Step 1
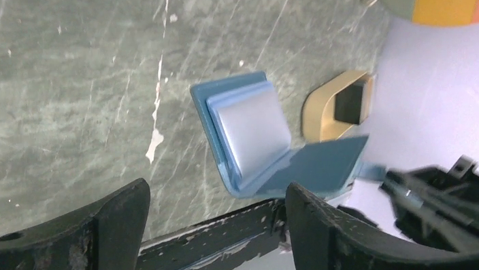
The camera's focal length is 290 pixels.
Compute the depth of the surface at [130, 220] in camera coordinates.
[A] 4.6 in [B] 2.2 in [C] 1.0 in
A
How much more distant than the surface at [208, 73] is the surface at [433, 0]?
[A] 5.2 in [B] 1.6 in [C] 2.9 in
A
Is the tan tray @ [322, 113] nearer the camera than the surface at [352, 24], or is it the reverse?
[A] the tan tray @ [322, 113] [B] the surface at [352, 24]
A
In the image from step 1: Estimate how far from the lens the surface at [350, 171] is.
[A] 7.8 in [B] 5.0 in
A
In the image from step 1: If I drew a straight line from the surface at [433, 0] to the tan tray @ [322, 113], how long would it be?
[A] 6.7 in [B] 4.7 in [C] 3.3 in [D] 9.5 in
D
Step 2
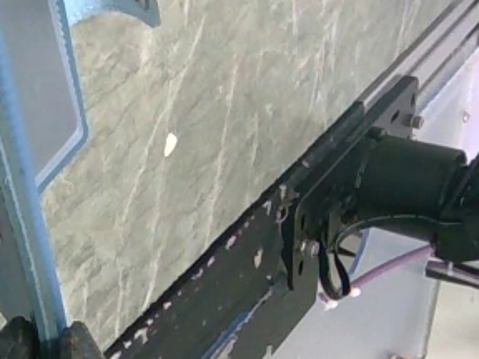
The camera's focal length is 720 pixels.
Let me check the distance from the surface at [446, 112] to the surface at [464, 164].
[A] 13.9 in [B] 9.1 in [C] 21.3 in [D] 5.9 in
B
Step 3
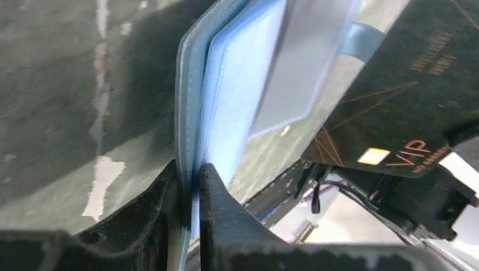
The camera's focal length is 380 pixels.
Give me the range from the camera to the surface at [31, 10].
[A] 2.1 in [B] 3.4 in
B
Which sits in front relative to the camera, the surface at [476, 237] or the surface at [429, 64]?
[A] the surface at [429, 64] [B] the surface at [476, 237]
A
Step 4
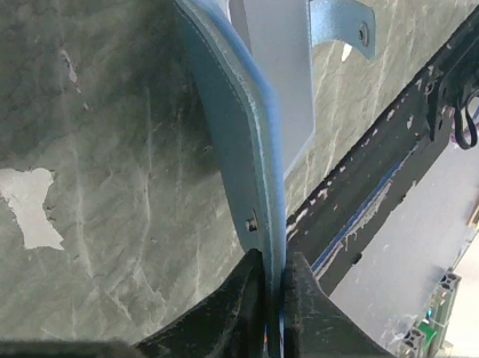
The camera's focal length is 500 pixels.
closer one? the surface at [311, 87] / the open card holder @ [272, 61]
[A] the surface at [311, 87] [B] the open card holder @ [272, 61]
B
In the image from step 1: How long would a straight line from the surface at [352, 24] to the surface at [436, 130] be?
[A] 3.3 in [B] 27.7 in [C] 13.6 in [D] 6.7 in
C
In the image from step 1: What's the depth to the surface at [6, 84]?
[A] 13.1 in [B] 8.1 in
B
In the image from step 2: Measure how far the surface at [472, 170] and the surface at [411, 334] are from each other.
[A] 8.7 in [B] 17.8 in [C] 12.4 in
B
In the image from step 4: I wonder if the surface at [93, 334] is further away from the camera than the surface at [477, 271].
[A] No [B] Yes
A
